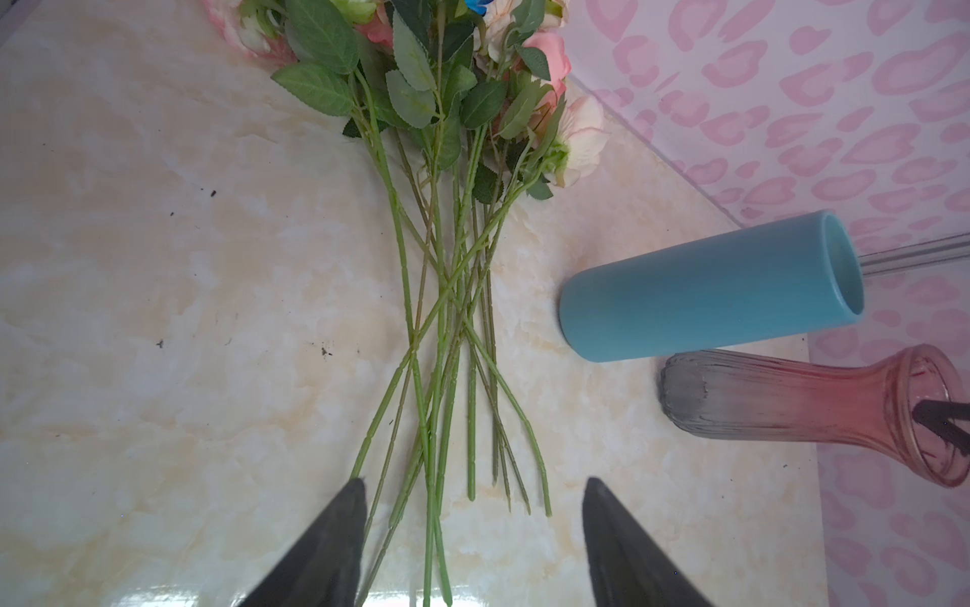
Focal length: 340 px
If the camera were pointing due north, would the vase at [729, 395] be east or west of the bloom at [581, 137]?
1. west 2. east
2. east
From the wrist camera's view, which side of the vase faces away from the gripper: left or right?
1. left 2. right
2. right
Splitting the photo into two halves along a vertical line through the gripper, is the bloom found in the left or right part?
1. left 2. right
2. right
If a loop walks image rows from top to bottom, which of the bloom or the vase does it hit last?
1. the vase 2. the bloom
1. the vase
